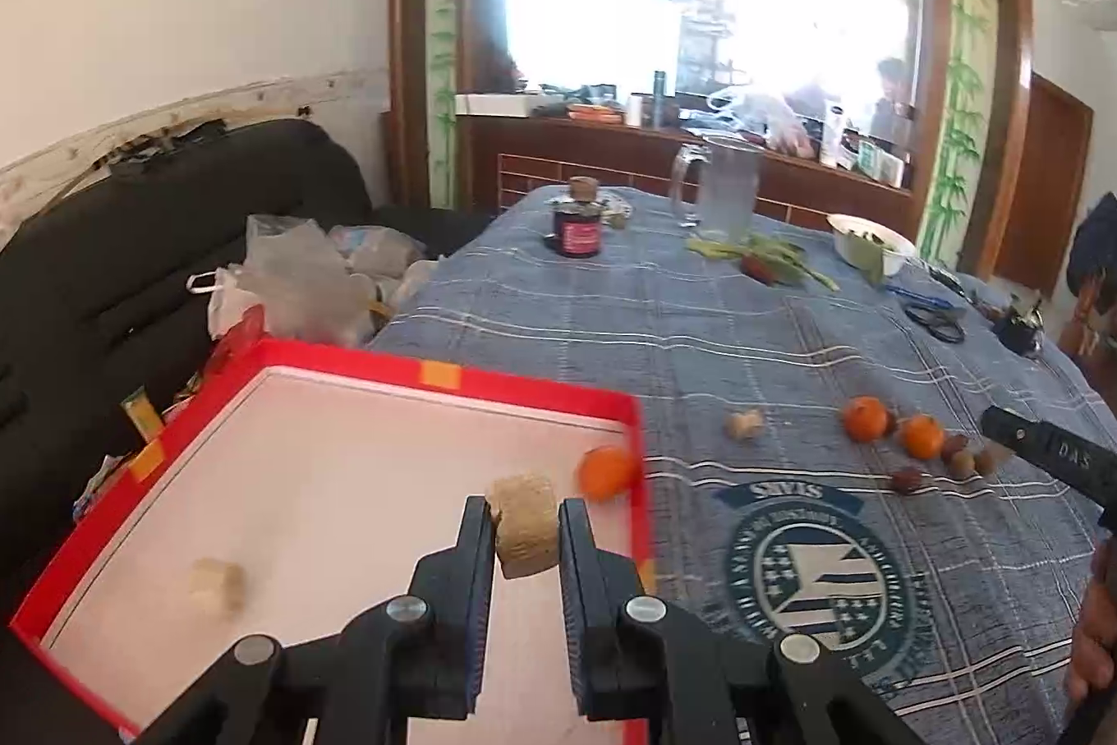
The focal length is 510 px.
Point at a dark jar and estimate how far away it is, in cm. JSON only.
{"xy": [578, 230], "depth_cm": 55.1}
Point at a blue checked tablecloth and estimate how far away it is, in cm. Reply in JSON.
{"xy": [737, 335], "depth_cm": 43.1}
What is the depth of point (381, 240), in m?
1.036
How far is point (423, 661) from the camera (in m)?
0.070
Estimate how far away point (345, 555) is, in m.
0.219
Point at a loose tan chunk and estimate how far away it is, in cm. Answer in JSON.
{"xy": [745, 423], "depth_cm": 30.9}
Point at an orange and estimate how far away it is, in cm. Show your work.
Pixel: (607, 472)
Opposite edges: (576, 478), (640, 468)
Size in pixels = √((640 - 576)² + (478 - 468)²) = 65 px
True size ≈ 3.4 cm
Distance from the camera = focal length · true size / size in pixels = 510 · 3.4 / 65 = 26.7 cm
